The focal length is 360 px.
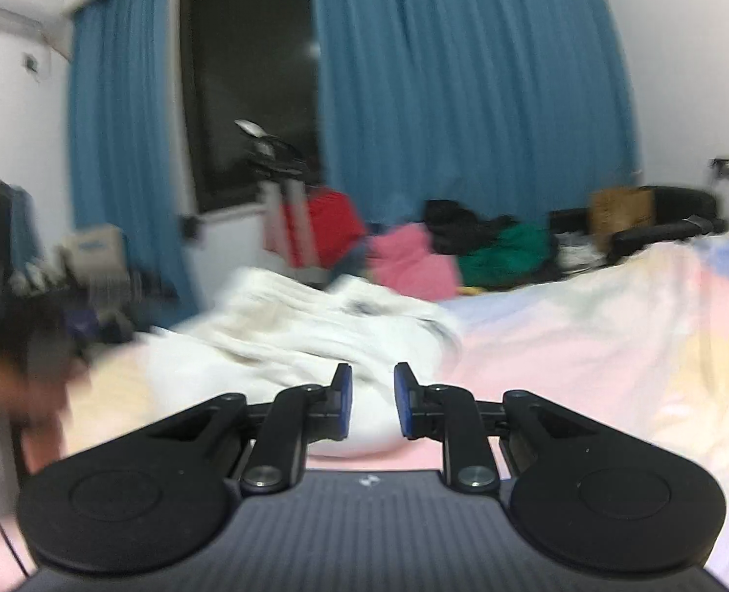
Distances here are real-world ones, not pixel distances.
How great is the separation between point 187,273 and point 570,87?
2.156 metres

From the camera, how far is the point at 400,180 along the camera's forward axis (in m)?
1.576

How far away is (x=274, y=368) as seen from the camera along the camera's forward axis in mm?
378

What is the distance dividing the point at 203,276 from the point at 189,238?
21.5 centimetres

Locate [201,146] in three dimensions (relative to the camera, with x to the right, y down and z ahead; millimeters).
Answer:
(-870, -785, 1686)

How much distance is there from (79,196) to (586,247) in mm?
2542

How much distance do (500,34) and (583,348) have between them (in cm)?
166.9

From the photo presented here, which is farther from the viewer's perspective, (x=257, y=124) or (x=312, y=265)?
(x=257, y=124)

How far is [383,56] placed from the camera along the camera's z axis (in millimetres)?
1401

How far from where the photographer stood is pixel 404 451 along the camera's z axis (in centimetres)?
32.0

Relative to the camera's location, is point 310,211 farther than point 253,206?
No

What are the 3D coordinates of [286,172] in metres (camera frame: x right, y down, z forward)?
(-0.265, -0.416, 1.175)

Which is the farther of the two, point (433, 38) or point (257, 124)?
point (257, 124)

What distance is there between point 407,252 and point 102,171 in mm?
1671

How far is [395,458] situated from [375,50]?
165.8 cm

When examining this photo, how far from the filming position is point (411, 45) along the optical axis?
4.536 feet

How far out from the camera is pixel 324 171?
1535 millimetres

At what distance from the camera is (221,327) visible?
0.469 metres

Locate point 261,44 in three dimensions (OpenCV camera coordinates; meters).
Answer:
(-0.537, -1.287, 1.501)

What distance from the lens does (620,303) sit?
1.592 feet

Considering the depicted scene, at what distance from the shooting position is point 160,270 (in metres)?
1.648
